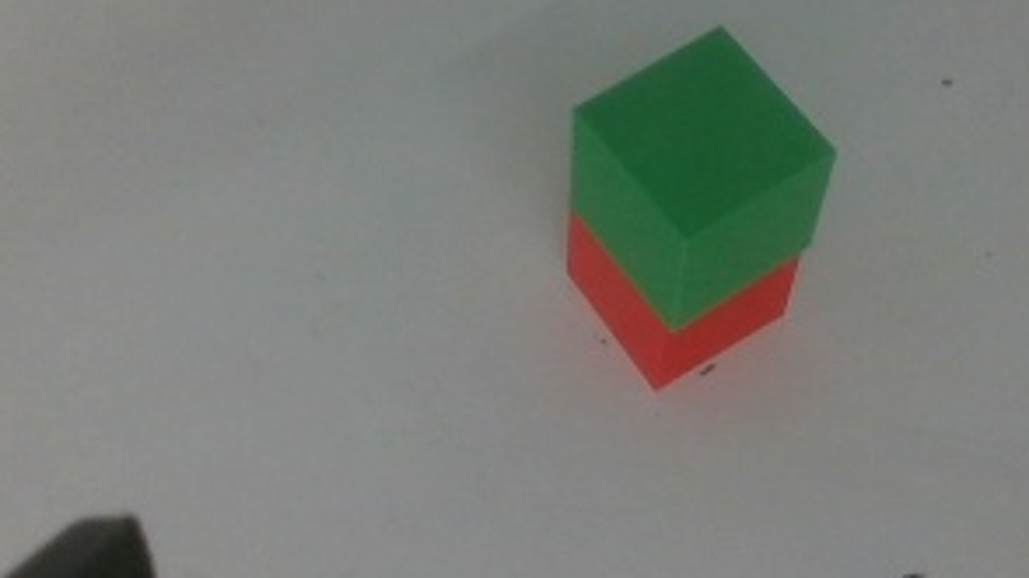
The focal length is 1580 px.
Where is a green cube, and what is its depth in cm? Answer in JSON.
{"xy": [701, 155], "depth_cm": 40.5}
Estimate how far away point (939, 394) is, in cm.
47.9
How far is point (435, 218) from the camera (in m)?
0.51
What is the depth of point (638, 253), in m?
0.43
